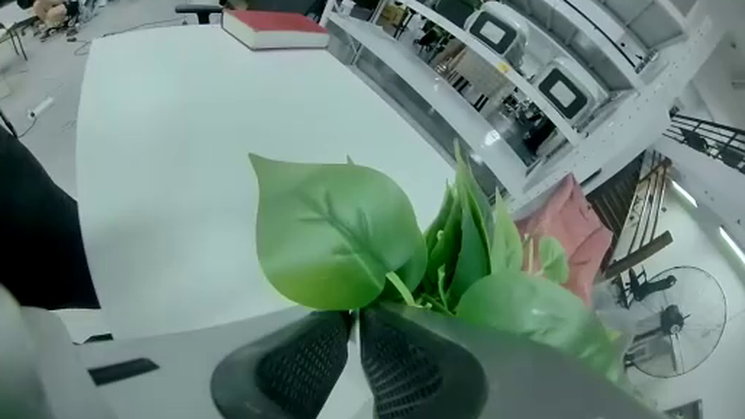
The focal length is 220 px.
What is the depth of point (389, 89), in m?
2.173
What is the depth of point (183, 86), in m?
0.294
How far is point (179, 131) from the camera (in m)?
0.249
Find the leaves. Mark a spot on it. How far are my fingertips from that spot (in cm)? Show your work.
Where the fingertips would meet: pixel (341, 293), depth ≈ 10.7 cm
Leaves: pixel (336, 231), depth ≈ 9.0 cm
Forward = object depth − fingertip depth = 9.0 − 10.7 = -1.7 cm
Right of the fingertips ≈ 0.0 cm
Down from the fingertips ≈ -3.6 cm
Total distance = √(forward² + right² + down²) = √((-1.7)² + 0.0² + (-3.6)²) = 4.0 cm
